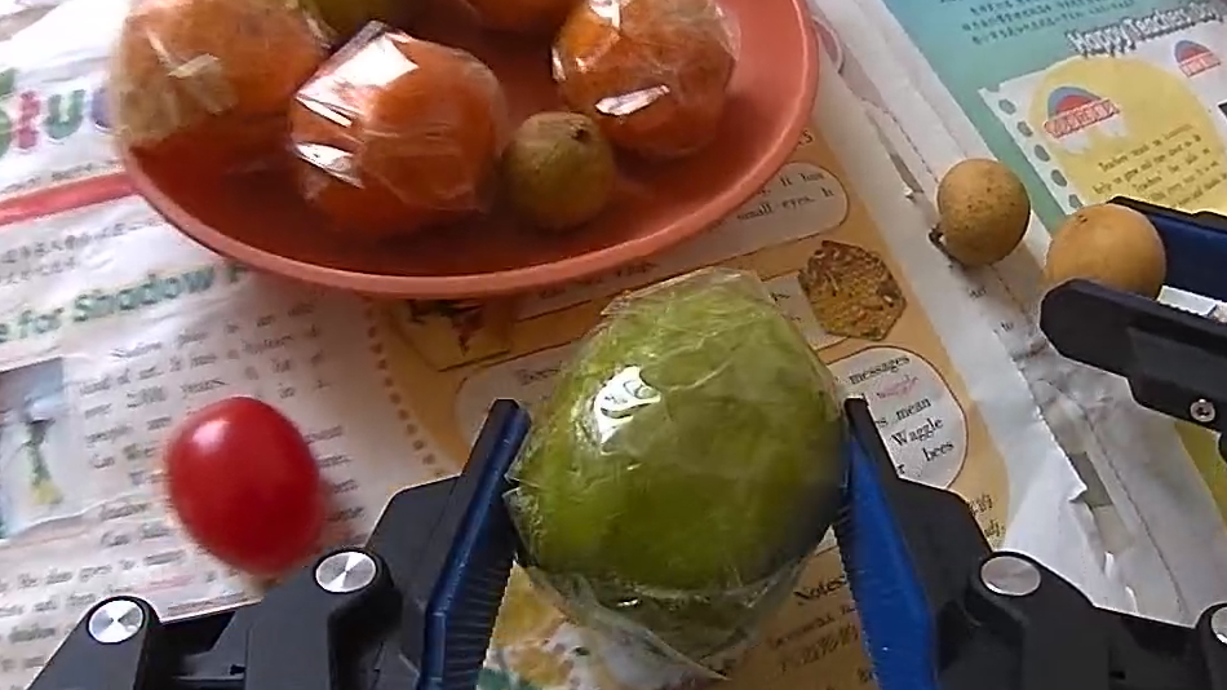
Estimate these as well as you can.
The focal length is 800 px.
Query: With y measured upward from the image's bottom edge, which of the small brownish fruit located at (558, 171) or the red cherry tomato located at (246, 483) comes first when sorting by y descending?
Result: the small brownish fruit
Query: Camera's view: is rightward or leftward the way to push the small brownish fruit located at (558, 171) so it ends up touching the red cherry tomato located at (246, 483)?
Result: leftward
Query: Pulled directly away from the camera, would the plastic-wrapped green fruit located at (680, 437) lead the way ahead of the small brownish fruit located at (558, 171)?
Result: no
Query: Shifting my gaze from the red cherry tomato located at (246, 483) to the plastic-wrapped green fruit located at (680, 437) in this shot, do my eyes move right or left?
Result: right
